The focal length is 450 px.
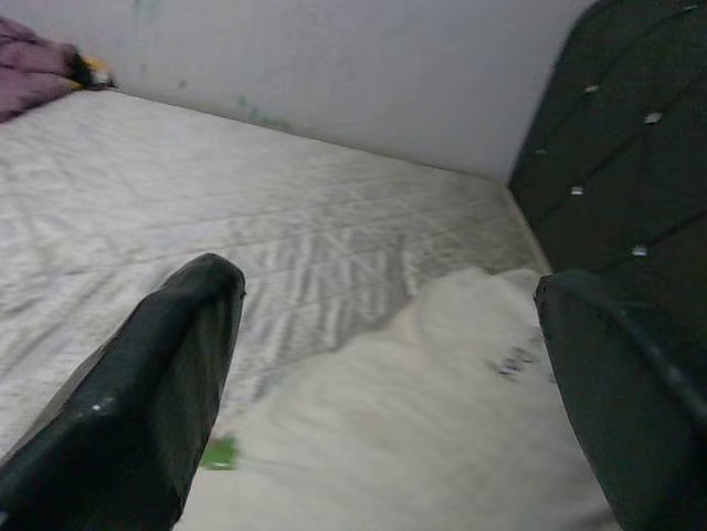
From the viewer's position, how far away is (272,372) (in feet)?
1.903

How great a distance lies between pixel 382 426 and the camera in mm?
358

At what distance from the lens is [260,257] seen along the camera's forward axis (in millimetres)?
782

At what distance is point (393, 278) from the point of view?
81.4cm

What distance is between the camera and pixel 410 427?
1.177 feet

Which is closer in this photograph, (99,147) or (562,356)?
(562,356)

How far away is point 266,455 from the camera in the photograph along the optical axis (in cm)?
34.2

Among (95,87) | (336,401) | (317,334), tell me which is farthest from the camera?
(95,87)

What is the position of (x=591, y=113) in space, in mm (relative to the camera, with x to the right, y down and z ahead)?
(488, -304, 914)

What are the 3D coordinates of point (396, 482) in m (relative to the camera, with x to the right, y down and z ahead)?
(0.031, 0.156, 0.320)

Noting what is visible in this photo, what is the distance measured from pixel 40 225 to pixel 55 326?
0.256 meters

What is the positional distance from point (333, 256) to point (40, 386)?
0.480 m

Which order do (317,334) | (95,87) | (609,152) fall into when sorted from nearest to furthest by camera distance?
(317,334) < (609,152) < (95,87)

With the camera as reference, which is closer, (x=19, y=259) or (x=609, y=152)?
(x=19, y=259)

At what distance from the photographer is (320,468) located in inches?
12.90

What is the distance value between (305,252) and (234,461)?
1.670 ft

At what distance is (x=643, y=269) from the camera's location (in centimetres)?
66.2

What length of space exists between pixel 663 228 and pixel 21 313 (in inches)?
34.42

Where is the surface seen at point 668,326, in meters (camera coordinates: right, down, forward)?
(0.050, 0.010, 0.070)

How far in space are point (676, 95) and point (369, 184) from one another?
25.34 inches

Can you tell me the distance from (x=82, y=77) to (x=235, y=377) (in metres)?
1.130

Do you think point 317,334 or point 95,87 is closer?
point 317,334

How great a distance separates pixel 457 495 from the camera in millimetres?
320
